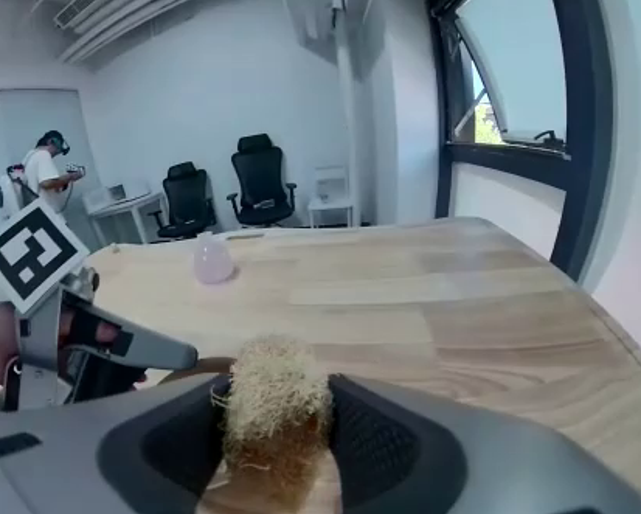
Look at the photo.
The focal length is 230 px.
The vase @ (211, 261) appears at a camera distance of 41.5 cm.
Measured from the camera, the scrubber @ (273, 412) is 7.5 cm away.
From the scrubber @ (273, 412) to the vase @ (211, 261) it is 39.4 cm.
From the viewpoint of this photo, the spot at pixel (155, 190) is 235.5 cm away.
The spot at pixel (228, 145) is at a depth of 221.3 cm.
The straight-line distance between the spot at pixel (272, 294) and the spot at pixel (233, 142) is 237.5 cm.
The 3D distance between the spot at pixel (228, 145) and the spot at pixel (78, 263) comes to 254.3 cm.
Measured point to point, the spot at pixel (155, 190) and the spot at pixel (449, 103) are 298.5 cm apart.
